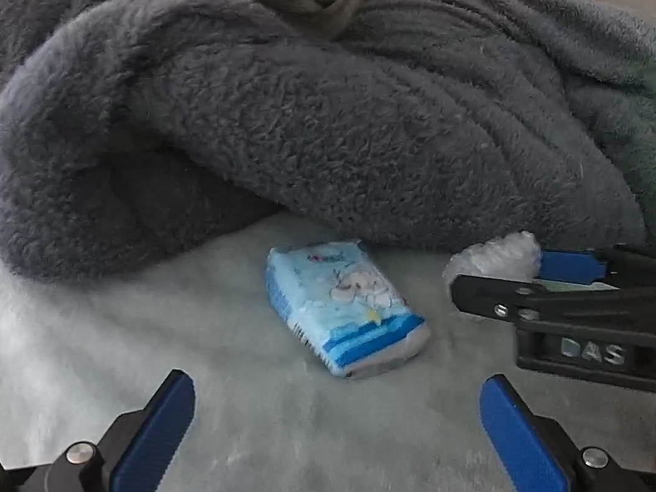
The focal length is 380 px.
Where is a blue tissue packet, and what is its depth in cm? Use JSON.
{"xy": [329, 290], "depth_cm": 16.7}
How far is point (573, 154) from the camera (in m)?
0.21
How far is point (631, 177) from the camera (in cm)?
24.4
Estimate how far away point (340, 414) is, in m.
0.14
